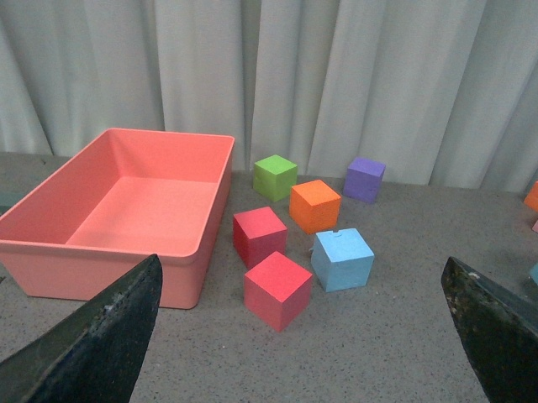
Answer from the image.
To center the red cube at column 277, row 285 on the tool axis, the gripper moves 0.001m to the right and 0.205m down.
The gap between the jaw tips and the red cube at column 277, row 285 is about 0.294m.
